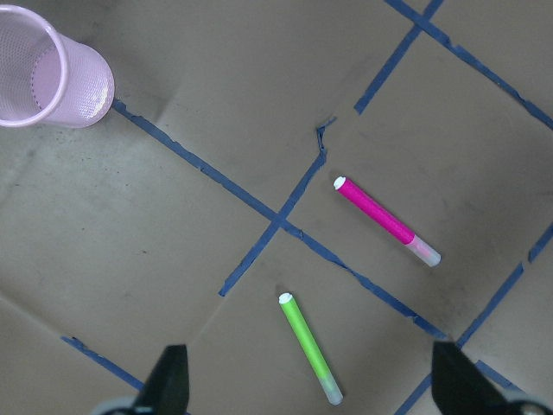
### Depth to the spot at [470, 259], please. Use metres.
The camera is 0.420 metres from the spot at [470, 259].

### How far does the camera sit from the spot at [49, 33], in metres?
It's roughly 0.296 metres from the lens.

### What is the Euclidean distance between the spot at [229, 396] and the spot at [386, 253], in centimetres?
23.3 centimetres or so.

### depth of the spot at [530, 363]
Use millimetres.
Close to 435 millimetres.

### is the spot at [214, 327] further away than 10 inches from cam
Yes

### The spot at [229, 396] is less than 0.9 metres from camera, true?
Yes

